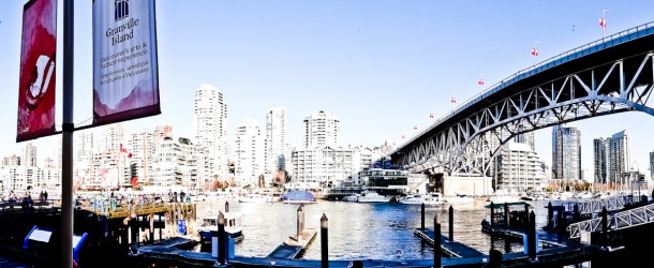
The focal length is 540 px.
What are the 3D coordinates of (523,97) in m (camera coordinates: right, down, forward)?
(27.56, -5.18, 76.12)

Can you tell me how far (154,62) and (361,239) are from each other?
4120 cm

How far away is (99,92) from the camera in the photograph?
25.7 ft

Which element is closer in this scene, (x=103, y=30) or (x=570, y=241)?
(x=103, y=30)

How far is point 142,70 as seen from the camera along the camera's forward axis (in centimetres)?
728

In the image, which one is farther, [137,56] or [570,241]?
[570,241]

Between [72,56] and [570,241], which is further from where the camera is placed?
[570,241]

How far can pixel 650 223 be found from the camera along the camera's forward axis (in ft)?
96.6

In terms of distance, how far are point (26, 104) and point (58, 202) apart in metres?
62.3

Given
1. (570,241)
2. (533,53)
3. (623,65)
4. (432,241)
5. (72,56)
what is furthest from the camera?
(533,53)

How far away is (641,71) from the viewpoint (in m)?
49.8

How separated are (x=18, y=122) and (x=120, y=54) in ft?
10.2

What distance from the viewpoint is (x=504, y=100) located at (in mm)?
78812

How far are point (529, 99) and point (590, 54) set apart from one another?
16184 millimetres

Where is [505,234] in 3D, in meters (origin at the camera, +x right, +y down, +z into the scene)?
(14.50, 8.14, 44.12)

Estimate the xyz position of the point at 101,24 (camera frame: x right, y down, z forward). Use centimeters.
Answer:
(-320, -156, 771)

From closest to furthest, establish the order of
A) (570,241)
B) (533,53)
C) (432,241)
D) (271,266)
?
(271,266) < (570,241) < (432,241) < (533,53)

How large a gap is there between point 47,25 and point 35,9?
60cm

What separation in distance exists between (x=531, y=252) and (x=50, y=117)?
21.3 meters

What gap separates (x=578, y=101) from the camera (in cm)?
6031

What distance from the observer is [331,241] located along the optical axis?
4531 cm

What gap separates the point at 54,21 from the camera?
303 inches

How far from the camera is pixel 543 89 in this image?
2798 inches
